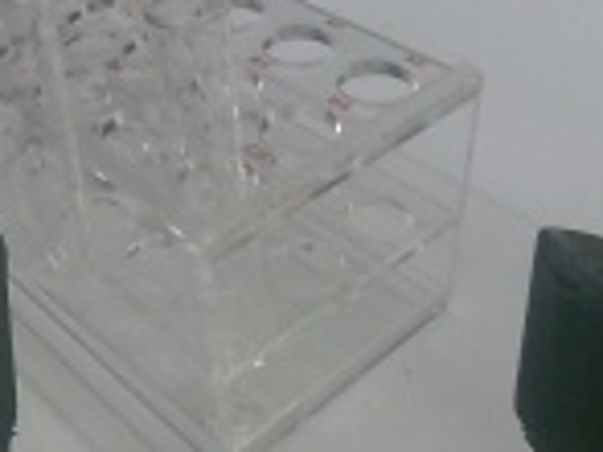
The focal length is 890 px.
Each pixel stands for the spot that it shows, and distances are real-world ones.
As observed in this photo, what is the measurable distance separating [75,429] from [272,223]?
3.35 inches

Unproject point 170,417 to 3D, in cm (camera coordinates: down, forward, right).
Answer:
(4.8, 21.9, -3.3)

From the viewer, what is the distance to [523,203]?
280mm

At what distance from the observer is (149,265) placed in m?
0.213

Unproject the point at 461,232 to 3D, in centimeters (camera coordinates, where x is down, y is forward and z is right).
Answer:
(0.2, 27.1, 4.6)

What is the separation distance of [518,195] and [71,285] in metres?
0.138

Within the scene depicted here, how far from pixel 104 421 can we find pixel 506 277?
0.118 meters

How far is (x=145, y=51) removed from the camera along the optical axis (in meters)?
0.218

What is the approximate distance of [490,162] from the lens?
0.972 ft

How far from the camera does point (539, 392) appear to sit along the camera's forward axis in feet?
0.319

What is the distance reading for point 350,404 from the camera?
222 millimetres

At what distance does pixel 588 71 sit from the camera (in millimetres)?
334

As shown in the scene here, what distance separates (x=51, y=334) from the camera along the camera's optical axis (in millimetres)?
239

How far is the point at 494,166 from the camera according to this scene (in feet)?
0.964

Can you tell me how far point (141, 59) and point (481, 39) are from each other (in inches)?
6.93

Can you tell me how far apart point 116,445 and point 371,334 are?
7.2 centimetres

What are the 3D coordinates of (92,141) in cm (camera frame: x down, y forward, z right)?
(-1.8, 19.1, -4.5)
